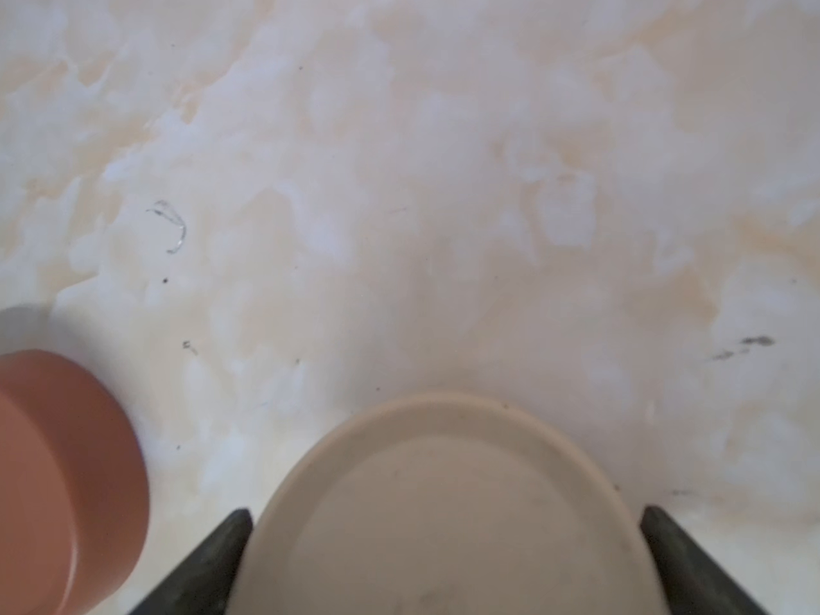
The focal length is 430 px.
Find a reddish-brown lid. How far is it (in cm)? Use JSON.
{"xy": [10, 484], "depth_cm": 12.2}
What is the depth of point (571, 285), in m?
0.104
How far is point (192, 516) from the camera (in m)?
0.132
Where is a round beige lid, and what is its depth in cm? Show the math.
Location: (447, 564)
Edges: (247, 545), (645, 545)
Apparent size = 645 - 247 = 398 px
Physical size: about 7.5 cm
Depth = focal length * physical size / apparent size = 430 * 7.5 / 398 = 8.1 cm
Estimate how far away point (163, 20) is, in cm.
12.1
